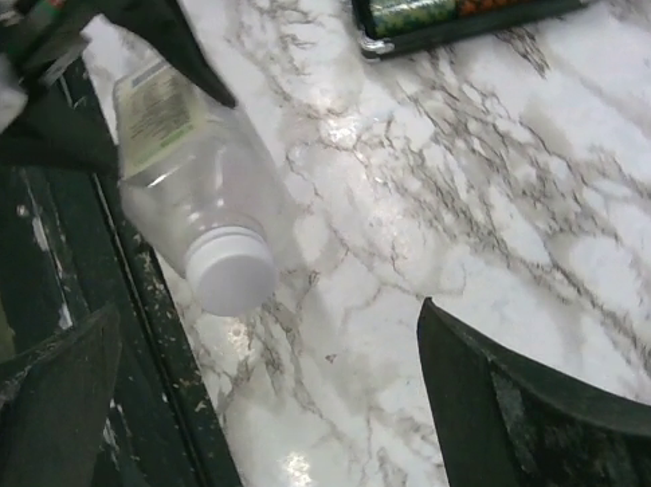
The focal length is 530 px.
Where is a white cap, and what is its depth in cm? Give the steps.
Location: (231, 273)
Endpoints: (211, 230), (251, 309)
Apparent size = √((251 - 211)² + (309 - 230)²) = 89 px
Physical size ≈ 4.1 cm
Distance = focal length × physical size / apparent size = 530 × 4.1 / 89 = 24.4 cm
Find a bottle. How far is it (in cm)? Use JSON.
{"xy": [202, 189], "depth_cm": 24.9}
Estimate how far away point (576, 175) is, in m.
0.428
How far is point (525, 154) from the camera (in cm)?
43.9
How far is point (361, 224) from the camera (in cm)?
45.4
